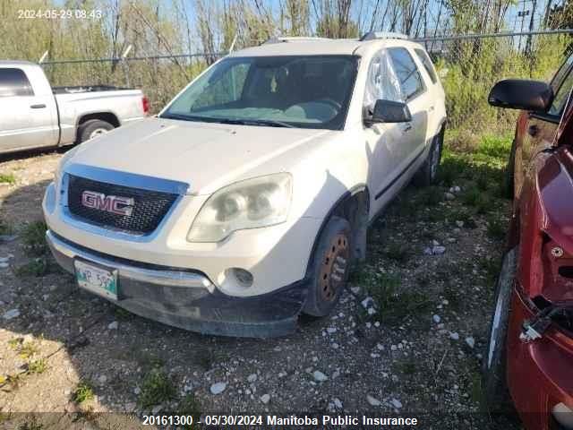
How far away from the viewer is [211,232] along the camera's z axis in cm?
216

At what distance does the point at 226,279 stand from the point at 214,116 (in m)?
1.60

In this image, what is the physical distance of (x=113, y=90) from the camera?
7.38 m

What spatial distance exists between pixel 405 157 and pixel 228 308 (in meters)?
2.43

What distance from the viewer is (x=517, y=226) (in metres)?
2.10

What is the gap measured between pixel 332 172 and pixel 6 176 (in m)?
5.34

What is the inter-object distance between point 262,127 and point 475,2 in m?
7.03

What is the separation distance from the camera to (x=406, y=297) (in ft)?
9.69

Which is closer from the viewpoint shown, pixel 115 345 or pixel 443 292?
pixel 115 345

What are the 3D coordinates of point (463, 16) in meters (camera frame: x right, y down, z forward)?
(3.36, -3.77, 8.02)

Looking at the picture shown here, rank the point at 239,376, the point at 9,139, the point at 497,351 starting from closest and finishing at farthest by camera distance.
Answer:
the point at 497,351 → the point at 239,376 → the point at 9,139

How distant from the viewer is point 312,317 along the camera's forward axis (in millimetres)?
2764

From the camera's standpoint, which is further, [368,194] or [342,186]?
[368,194]

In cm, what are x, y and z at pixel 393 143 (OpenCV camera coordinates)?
(89, -59, 352)

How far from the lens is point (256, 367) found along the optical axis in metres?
2.46

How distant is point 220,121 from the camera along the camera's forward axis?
125 inches

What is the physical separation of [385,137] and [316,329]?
1.58 m

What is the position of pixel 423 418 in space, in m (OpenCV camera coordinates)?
(0.69, 1.03, 2.14)

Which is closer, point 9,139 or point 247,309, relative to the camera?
point 247,309

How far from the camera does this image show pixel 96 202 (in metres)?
2.39

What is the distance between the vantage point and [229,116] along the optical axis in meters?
3.24

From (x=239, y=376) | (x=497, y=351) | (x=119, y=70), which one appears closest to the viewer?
(x=497, y=351)

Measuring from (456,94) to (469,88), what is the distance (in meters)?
0.24
